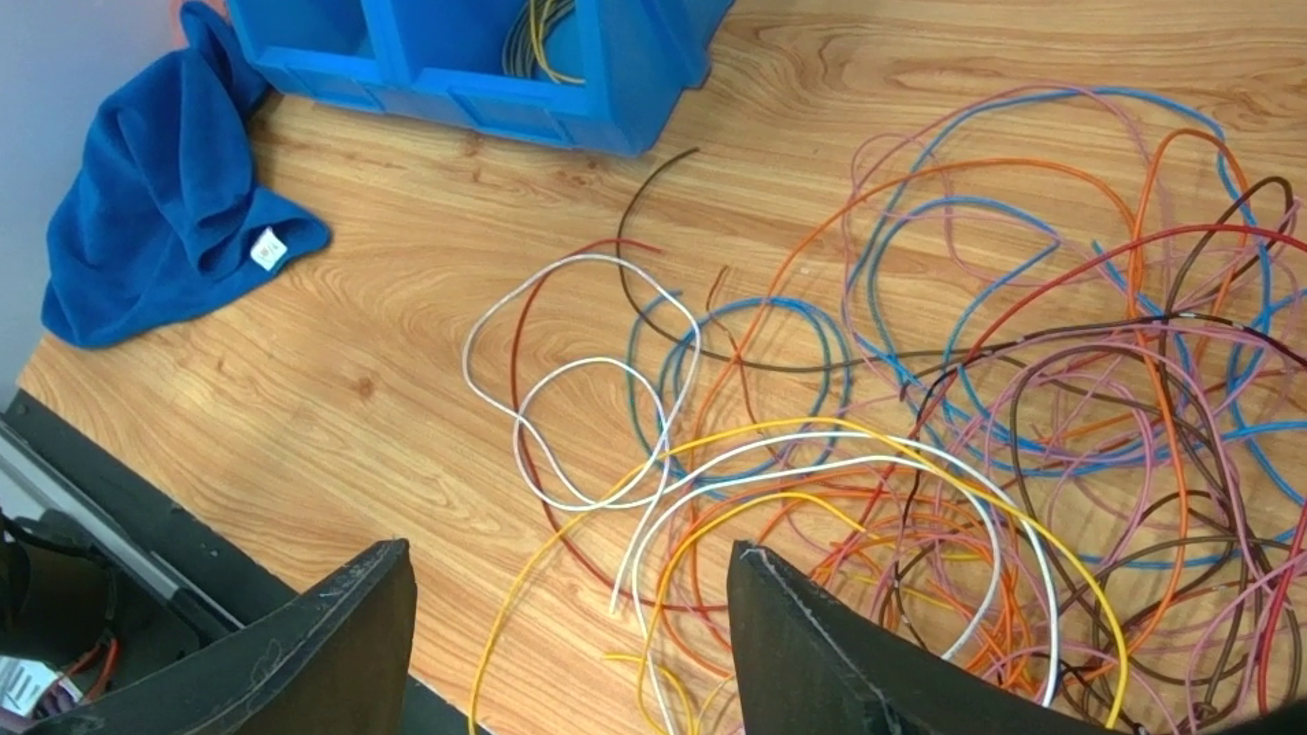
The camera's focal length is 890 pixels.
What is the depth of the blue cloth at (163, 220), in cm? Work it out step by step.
Actual size ≈ 16.8 cm
Edge pixels: (104, 101), (209, 311)
Size in pixels = √((209 - 104)² + (311 - 101)²) = 235 px
Distance = focal length · actual size / size in pixels = 890 · 16.8 / 235 = 63.6 cm
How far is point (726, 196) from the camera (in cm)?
43.7
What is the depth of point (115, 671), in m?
0.51
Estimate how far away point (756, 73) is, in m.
0.45
